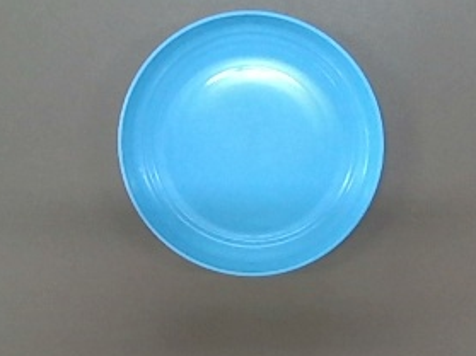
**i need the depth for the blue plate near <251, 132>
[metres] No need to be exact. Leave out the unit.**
0.51

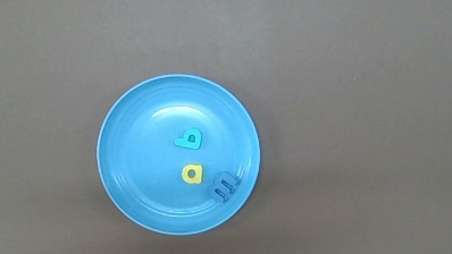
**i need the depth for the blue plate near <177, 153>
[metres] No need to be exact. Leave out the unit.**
0.55

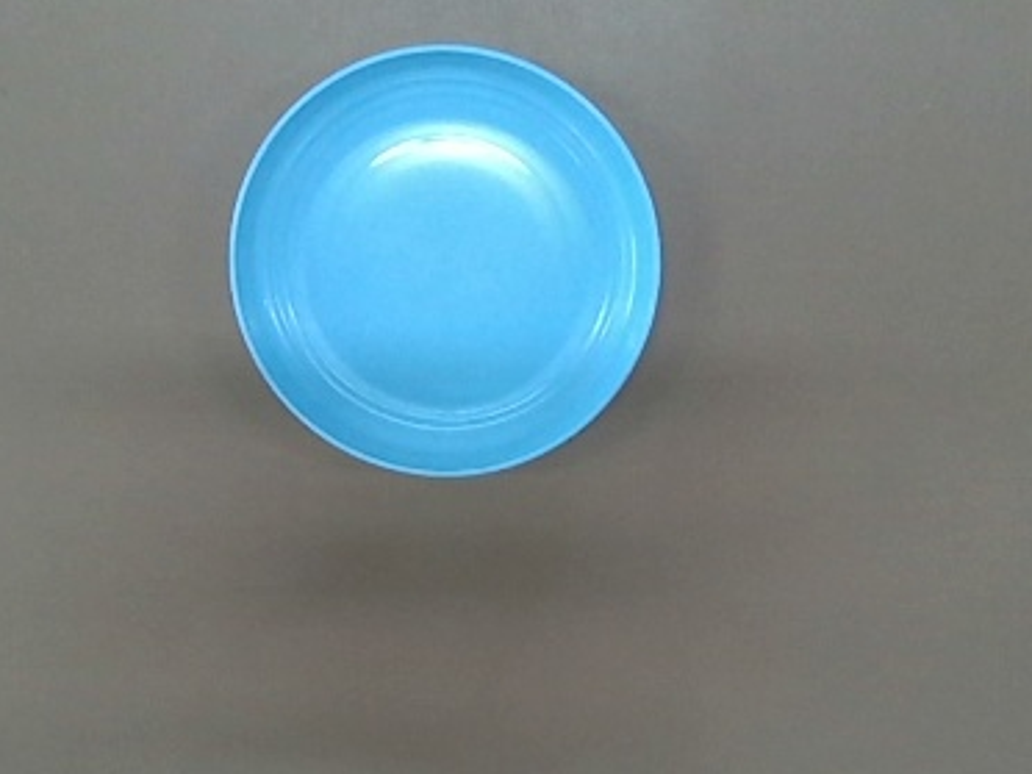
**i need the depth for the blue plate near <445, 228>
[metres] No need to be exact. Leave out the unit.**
0.51

